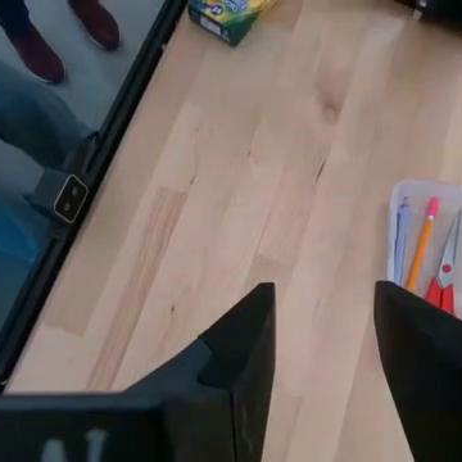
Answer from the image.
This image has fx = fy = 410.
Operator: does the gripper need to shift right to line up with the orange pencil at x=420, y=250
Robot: yes
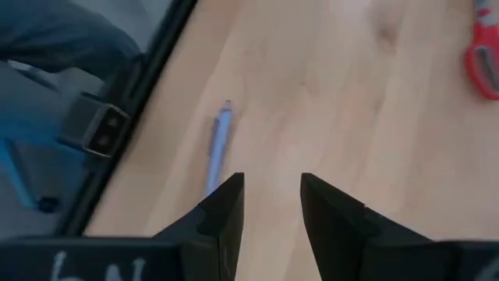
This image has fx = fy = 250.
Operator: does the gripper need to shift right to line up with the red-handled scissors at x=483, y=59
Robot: yes
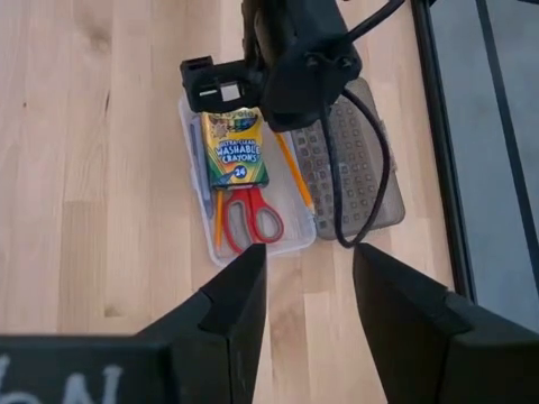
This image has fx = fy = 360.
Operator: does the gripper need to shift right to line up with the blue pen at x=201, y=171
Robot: no
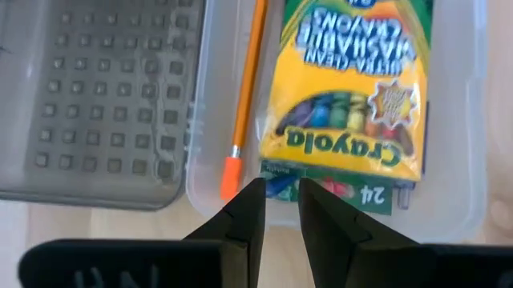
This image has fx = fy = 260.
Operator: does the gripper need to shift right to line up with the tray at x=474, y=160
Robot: yes
